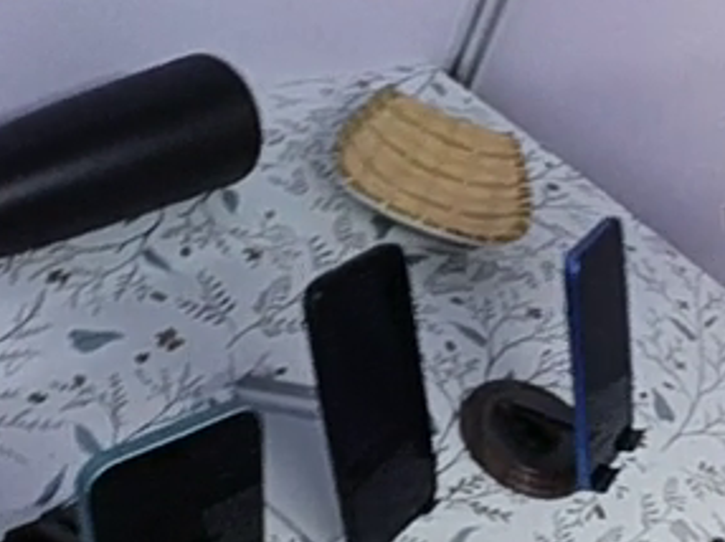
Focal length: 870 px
* **the spot at pixel x=41, y=100 depth value:** 611 millimeters
* **the spot at pixel x=110, y=305 camera range:** 509 millimeters
* **the spot at pixel x=619, y=373 compared to the spot at pixel x=11, y=530, nearer:** The spot at pixel x=11, y=530
* **3D dist the spot at pixel x=110, y=305 to the spot at pixel x=632, y=49:** 579 millimeters
* **the spot at pixel x=378, y=284 distance from viewpoint:** 398 millimeters
* **the spot at pixel x=264, y=310 observed depth:** 552 millimeters
* **viewer distance to the spot at pixel x=632, y=49:** 820 millimeters
